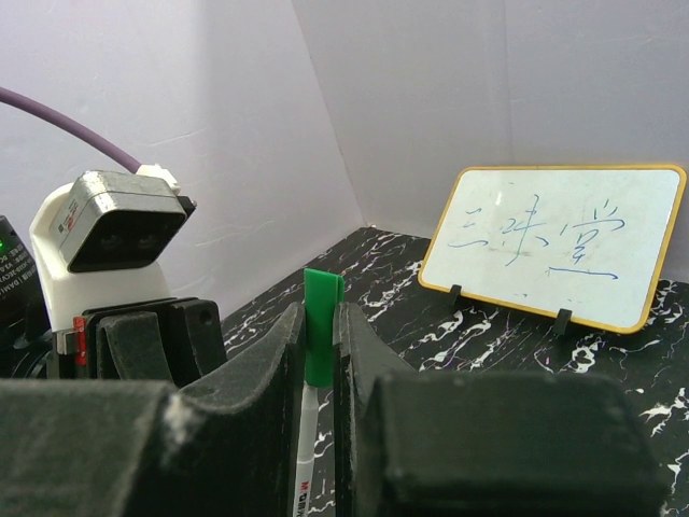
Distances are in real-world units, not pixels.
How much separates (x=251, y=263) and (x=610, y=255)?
0.614 meters

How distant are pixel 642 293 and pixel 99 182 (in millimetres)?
508

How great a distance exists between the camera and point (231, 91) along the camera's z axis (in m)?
0.764

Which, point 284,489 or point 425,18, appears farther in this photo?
point 425,18

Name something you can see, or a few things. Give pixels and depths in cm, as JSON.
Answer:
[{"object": "green cap", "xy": [321, 322], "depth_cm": 14.3}]

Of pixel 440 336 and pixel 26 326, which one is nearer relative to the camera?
pixel 26 326

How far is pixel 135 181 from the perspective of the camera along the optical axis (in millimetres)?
180

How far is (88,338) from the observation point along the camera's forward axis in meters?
0.168

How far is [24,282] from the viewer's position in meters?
0.208

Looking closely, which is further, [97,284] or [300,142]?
[300,142]

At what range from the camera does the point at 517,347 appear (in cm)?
50.8

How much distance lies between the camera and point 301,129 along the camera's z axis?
2.840 feet

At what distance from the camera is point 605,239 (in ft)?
1.636

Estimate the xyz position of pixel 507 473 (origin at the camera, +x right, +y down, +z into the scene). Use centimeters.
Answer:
(1.2, 1.5, 3.0)

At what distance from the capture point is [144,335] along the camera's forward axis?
0.578ft

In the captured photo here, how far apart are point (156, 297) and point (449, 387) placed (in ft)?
0.659

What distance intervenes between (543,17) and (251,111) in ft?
1.654

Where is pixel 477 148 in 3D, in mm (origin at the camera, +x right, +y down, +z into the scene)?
(212, -183, 676)
